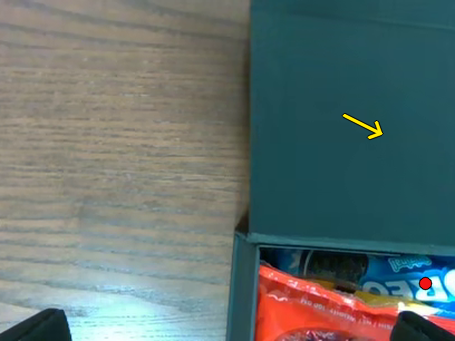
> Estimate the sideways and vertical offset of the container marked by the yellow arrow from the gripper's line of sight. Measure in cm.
right by 9.3; up by 1.3
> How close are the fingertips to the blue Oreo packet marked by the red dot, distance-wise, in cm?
18.5
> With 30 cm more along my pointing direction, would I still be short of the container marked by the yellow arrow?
No.
